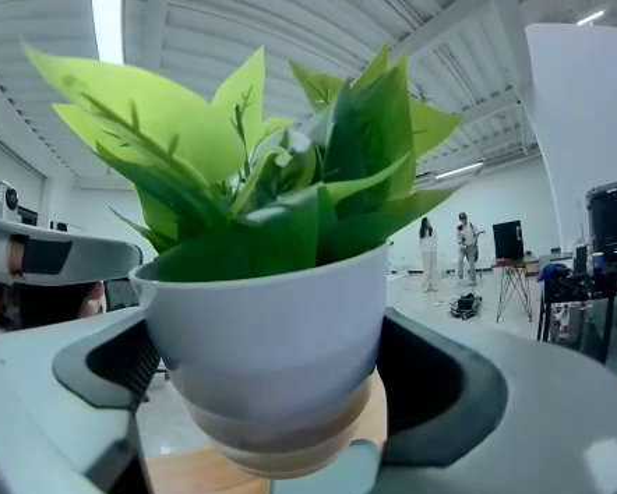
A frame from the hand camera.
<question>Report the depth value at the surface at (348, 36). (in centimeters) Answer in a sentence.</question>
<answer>The depth of the surface at (348, 36) is 125.3 centimeters.</answer>
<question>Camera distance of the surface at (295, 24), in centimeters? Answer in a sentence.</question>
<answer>The surface at (295, 24) lies at roughly 107.6 centimeters from the camera.</answer>
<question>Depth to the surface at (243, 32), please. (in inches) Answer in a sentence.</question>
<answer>The surface at (243, 32) sits 41.6 inches from the camera.</answer>
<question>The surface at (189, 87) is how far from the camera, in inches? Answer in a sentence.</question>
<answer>The surface at (189, 87) has a depth from the camera of 58.8 inches.</answer>
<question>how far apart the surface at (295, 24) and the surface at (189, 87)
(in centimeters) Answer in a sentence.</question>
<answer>From the surface at (295, 24) to the surface at (189, 87) it is 120.9 centimeters.</answer>
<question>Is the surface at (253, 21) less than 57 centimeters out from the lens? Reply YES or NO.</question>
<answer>NO</answer>
